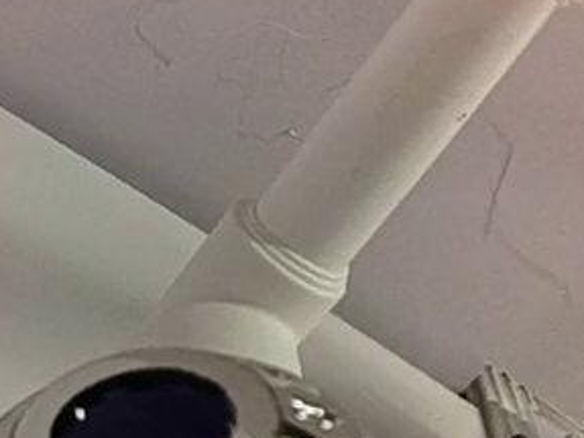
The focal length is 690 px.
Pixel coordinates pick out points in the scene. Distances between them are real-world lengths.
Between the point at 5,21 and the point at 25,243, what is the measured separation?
0.842 feet

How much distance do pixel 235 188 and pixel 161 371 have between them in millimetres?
557

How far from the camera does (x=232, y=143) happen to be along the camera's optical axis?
61.0 cm

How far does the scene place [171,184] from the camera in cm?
62.0

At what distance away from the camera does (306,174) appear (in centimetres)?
15.4

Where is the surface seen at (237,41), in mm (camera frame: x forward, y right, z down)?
(581, -45, -152)

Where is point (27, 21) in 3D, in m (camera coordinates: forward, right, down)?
(0.572, -0.231, -0.181)

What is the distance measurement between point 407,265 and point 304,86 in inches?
7.50

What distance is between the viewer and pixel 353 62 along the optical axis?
1.924 feet

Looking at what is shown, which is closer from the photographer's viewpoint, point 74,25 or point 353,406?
point 353,406

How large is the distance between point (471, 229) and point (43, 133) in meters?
0.39

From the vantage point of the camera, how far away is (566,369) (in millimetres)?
683

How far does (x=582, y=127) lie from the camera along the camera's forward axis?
59.7cm

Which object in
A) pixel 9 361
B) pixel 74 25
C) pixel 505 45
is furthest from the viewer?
pixel 74 25

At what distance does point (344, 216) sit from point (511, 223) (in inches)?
20.27

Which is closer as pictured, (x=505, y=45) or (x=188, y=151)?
(x=505, y=45)

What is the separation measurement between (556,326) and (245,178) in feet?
1.13

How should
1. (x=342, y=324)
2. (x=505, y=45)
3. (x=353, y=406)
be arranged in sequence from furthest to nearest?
1. (x=342, y=324)
2. (x=353, y=406)
3. (x=505, y=45)

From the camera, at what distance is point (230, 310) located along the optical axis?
0.15 m

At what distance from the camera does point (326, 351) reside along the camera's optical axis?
0.56 metres

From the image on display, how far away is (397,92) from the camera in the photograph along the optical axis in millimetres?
144

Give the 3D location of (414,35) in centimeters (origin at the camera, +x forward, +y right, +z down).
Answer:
(14.2, 2.6, -3.8)
